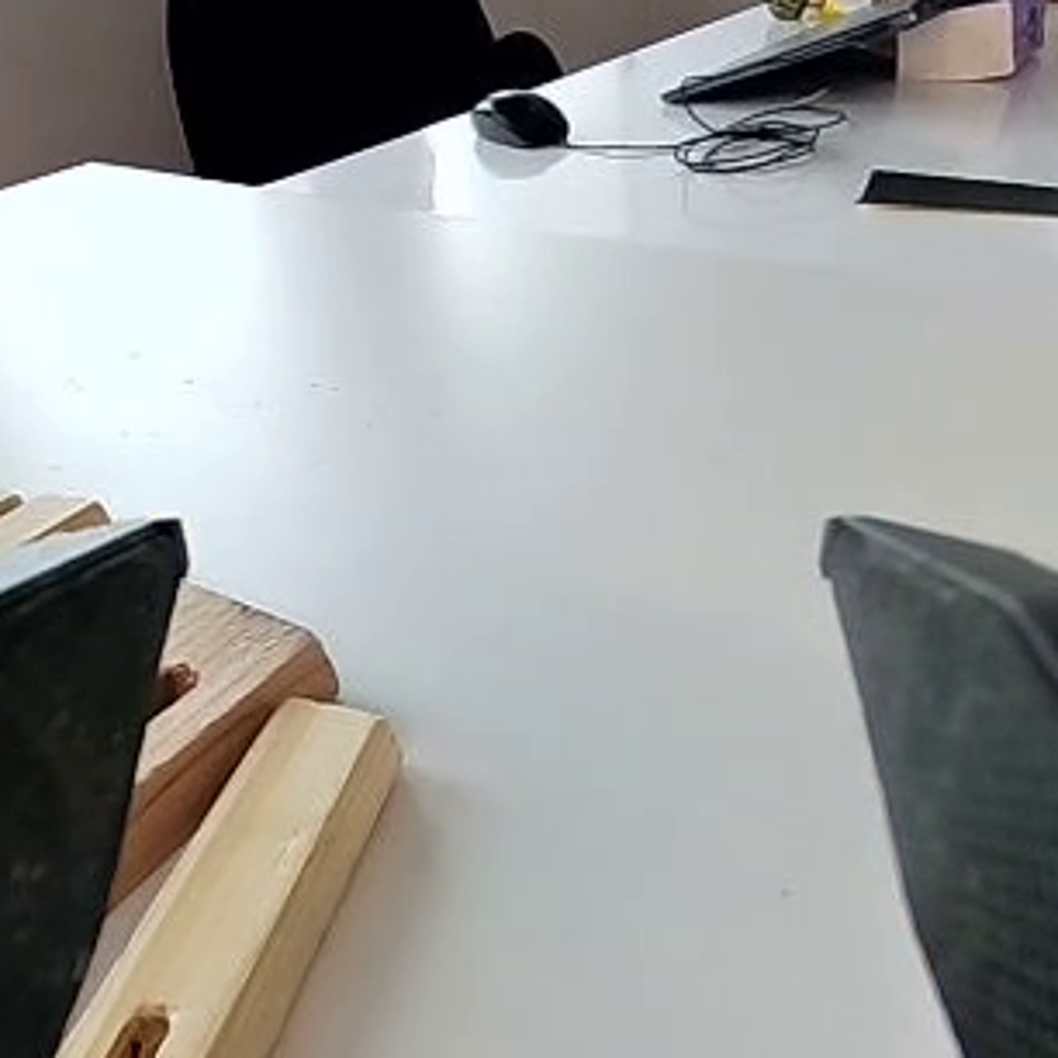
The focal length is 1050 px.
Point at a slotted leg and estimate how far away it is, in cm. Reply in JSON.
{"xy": [202, 969], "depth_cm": 22.3}
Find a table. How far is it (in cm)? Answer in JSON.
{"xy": [662, 357], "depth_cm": 50.8}
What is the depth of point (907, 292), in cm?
54.5
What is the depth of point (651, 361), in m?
0.506
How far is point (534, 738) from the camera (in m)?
0.303
